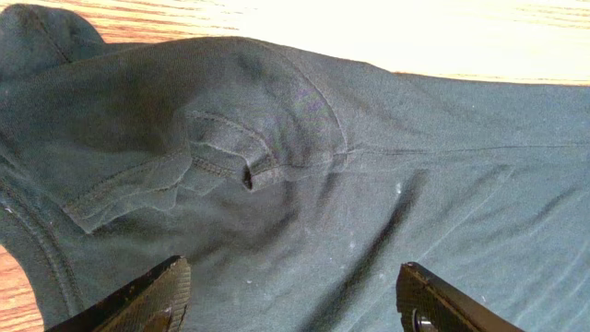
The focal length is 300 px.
Relative to the end effector, the garment at (x=263, y=158) falls on the left.
The fingertips would come level with the garment at (x=263, y=158) after a forward move of 8.4cm.
